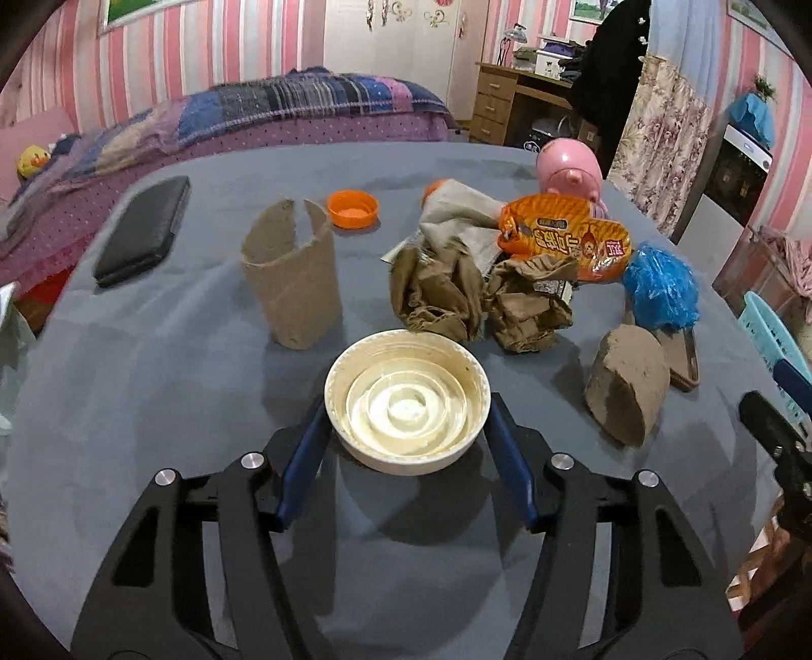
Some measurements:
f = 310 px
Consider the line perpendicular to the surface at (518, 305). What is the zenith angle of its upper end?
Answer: 24°
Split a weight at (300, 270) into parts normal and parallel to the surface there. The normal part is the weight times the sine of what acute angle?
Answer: 2°
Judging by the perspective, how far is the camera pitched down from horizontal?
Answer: 50°
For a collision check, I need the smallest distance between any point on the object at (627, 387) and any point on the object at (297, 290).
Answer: 0.128 meters
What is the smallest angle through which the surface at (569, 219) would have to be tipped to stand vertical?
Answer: 25°
